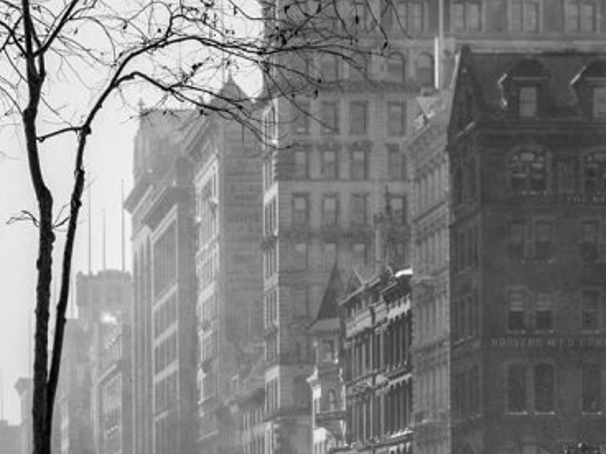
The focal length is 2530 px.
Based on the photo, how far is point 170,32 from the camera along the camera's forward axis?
17.7 m

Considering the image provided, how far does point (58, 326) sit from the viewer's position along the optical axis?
1630 cm

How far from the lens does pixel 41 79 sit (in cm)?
1745

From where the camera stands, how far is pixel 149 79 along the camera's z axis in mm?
17960

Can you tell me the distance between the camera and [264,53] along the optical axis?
56.9 ft

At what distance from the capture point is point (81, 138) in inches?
707
